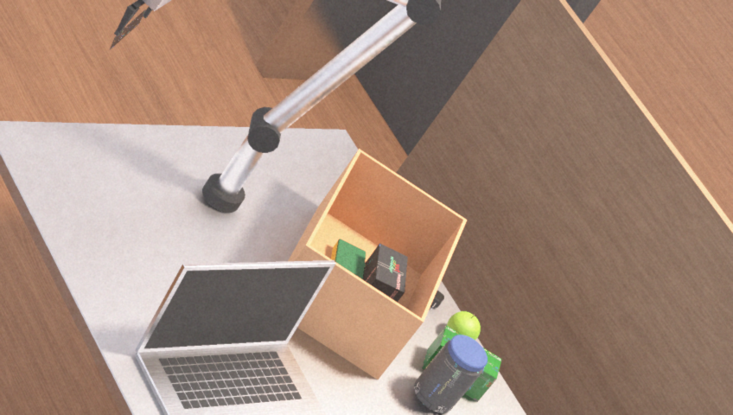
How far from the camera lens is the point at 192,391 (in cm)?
338.7

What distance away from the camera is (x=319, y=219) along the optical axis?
12.079ft

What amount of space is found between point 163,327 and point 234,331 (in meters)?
0.167

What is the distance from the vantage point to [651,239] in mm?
3944

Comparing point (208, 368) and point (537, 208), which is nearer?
point (208, 368)

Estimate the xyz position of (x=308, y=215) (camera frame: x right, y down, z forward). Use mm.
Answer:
(-118, 17, 3947)

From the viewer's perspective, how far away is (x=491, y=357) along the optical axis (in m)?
3.798

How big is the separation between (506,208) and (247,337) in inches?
36.03

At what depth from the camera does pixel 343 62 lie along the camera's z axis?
360.3cm

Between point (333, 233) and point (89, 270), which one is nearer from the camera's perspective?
point (89, 270)

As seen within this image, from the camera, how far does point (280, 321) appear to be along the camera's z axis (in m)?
3.545

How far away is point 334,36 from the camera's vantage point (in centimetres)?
542.7

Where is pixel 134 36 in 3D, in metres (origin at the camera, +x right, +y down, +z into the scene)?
(-0.625, -0.459, 5.241)

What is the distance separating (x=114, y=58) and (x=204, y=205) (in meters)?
1.426

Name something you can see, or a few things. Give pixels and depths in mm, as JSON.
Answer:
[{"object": "box", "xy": [386, 271], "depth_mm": 3805}, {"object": "laptop", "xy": [232, 339], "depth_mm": 3506}]

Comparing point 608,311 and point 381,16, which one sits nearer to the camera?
point 608,311

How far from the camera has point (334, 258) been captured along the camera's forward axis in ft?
12.625

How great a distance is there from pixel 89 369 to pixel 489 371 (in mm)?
976
